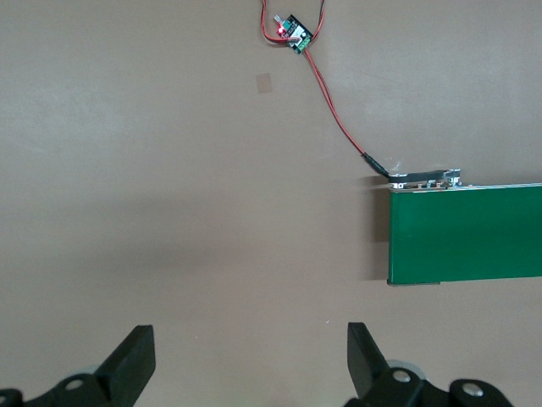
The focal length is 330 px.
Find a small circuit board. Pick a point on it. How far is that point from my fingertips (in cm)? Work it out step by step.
Where the fingertips would meet: at (253, 331), depth: about 16.4 cm
Small circuit board: at (290, 29), depth: about 50.3 cm
Forward = object depth - fingertip depth = 50.3 - 16.4 = 33.9 cm
Right of the fingertips: about 3.7 cm
Down from the fingertips: about -33.6 cm
Distance = sqrt(forward^2 + right^2 + down^2) = sqrt(33.9^2 + 3.7^2 + (-33.6)^2) = 47.9 cm
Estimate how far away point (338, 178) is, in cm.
55.8
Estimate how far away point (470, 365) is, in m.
0.63
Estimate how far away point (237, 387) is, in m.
0.64
